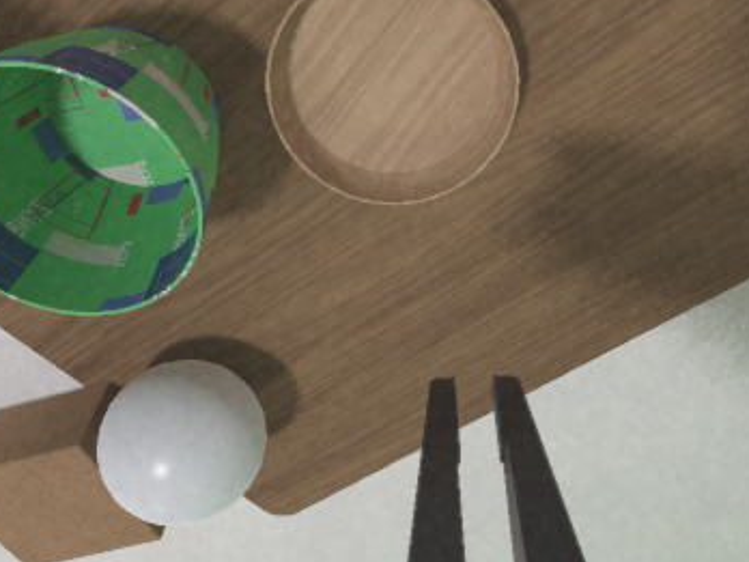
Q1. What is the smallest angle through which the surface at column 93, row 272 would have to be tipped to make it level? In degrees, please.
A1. 84 degrees.

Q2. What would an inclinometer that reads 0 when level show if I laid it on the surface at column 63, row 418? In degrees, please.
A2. 90 degrees.

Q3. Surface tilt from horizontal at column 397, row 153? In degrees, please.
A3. 0 degrees.

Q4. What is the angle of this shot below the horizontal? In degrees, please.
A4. 54 degrees.

